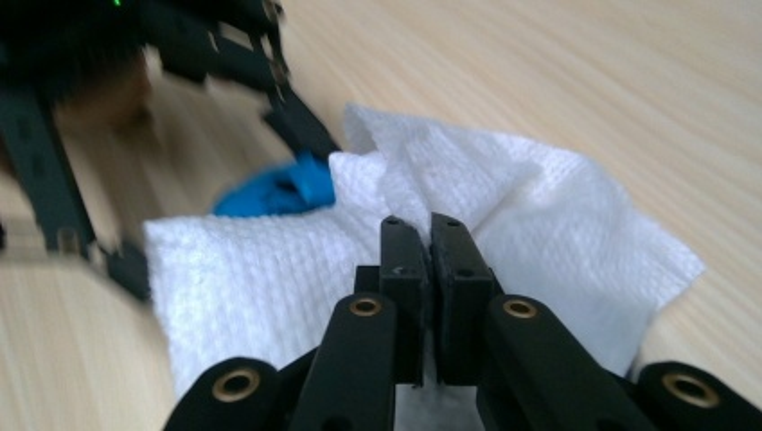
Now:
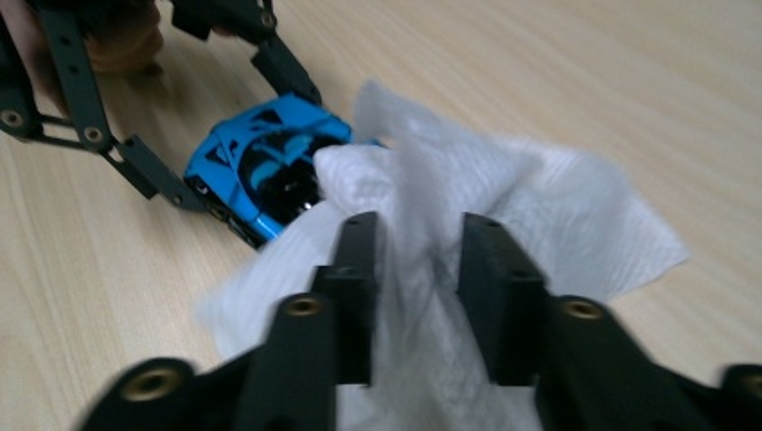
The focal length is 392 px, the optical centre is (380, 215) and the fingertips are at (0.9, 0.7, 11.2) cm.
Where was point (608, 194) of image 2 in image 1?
[699, 274]
